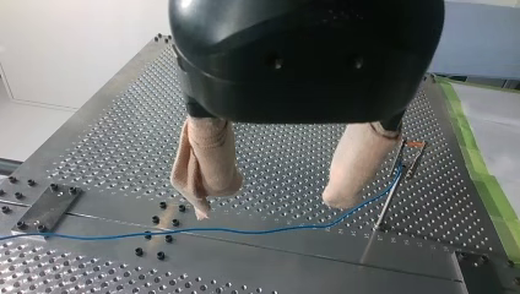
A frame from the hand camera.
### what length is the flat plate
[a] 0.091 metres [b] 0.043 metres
a

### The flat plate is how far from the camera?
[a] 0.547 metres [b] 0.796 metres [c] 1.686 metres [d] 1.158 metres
a

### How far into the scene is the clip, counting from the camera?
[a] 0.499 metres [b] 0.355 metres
a

